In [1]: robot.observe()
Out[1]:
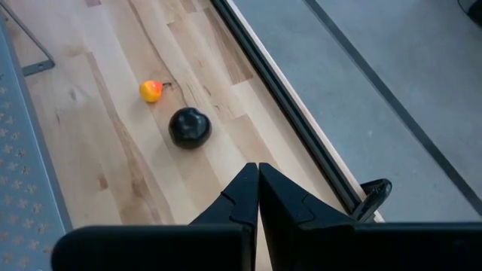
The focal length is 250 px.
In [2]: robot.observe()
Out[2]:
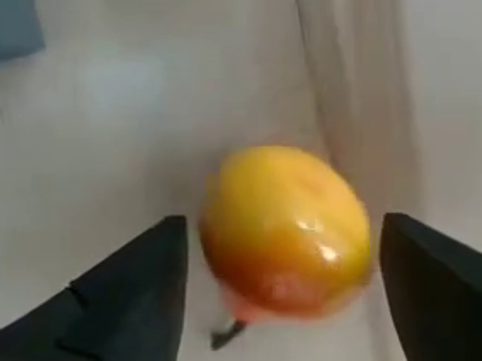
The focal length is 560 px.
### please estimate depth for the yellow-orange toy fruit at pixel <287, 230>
0.092 m

